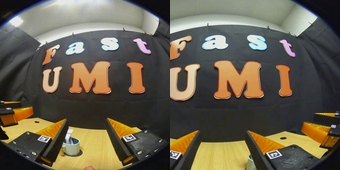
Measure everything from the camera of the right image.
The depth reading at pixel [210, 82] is 56.1 cm.
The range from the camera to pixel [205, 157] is 29.2 cm.
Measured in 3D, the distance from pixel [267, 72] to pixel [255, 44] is 31.8 cm.
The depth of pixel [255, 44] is 76.4 cm.
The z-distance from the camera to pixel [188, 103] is 46.6 cm.
